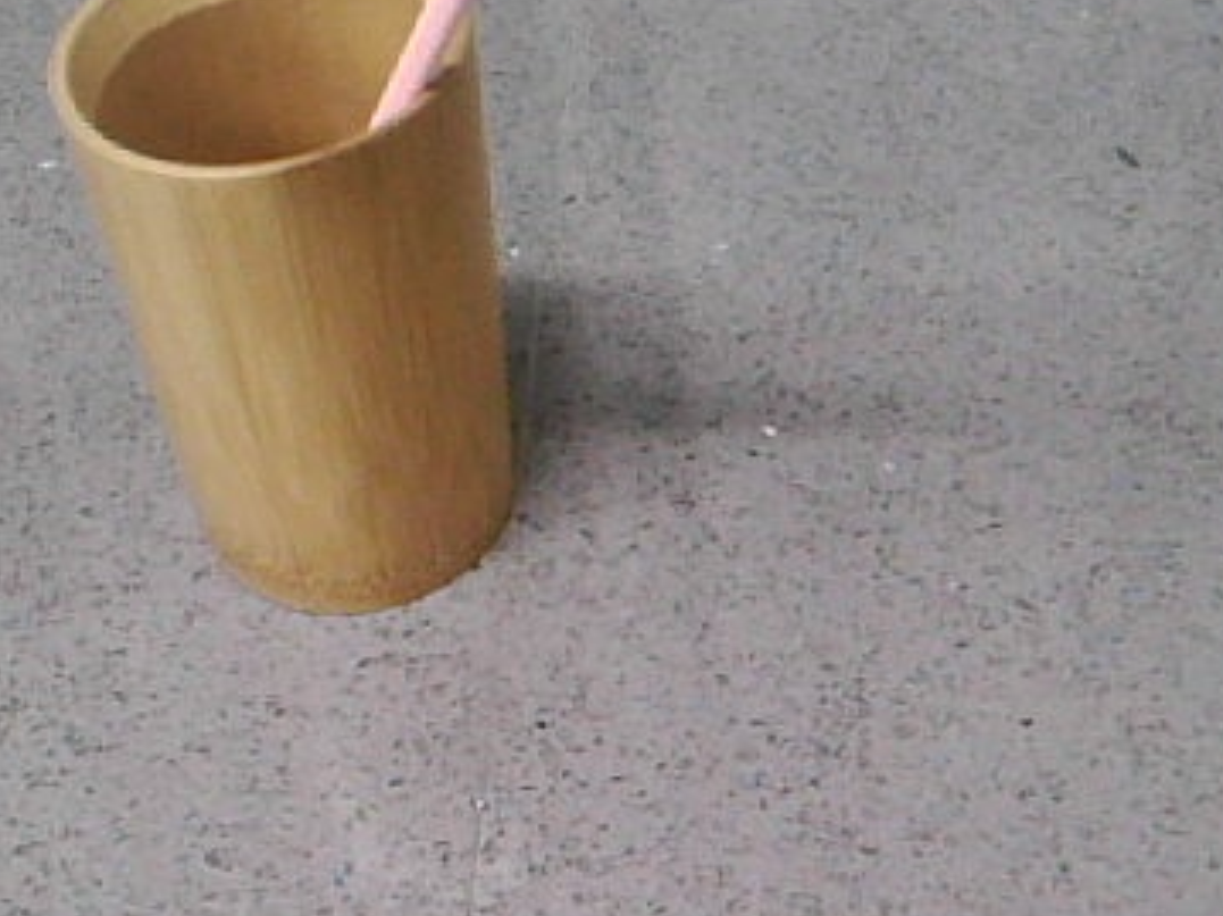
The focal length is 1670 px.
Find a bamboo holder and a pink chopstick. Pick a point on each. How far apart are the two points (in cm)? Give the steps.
Bamboo holder: pixel (304, 253), depth ~ 31.2 cm
Pink chopstick: pixel (424, 59), depth ~ 30.3 cm
Difference across the image ~ 4.0 cm
Depth difference = 31.2 - 30.3 = 0.9 cm
Straight-line distance = sqrt(difference across the image**2 + depth difference**2) = sqrt(4.0**2 + 0.9**2) = 4.1 cm
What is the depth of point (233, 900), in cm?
35.3
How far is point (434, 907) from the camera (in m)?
0.349
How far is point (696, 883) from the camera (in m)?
0.350
